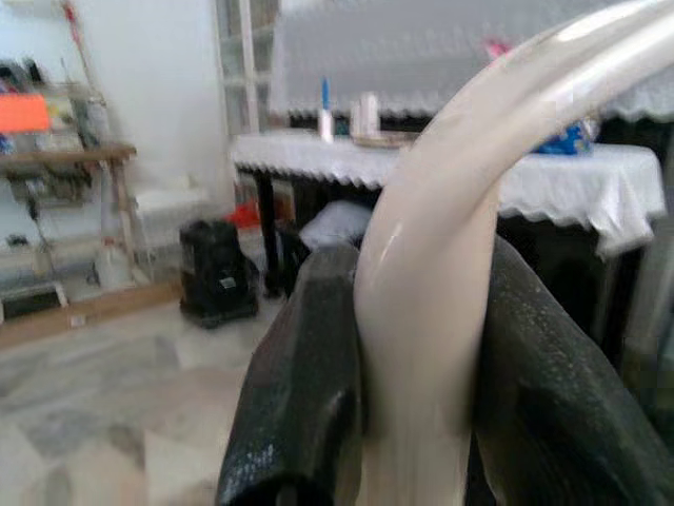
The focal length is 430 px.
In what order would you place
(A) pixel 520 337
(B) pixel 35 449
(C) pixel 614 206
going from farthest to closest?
(B) pixel 35 449 → (C) pixel 614 206 → (A) pixel 520 337

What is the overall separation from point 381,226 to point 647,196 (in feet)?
3.136

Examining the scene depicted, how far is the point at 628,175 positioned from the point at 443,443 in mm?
884

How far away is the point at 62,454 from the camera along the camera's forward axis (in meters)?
1.062

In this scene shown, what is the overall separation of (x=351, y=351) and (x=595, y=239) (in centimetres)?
87.6

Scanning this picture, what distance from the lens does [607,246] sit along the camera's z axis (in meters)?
0.771

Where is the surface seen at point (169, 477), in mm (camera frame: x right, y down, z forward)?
(-411, 545, 985)

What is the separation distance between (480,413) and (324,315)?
3.0 centimetres

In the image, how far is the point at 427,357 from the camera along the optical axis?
0.066 m

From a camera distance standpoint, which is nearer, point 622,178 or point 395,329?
point 395,329

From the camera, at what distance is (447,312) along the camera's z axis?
6.4cm

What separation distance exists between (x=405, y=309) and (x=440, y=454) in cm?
3.0

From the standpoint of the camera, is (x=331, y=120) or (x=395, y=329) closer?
(x=395, y=329)

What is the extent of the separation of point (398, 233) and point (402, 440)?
0.037 m

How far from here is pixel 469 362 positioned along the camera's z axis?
0.067 meters

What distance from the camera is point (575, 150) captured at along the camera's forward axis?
2.848 ft

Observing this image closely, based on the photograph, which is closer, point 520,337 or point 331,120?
point 520,337

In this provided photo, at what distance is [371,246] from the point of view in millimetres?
63

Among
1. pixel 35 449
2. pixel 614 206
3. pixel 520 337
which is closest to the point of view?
pixel 520 337

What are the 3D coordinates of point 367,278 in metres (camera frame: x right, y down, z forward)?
(0.004, 0.005, 0.062)

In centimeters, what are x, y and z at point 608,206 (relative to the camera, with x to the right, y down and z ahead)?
(48.0, -7.4, 75.6)

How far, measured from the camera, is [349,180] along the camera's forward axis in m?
1.216

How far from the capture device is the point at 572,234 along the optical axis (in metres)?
0.819
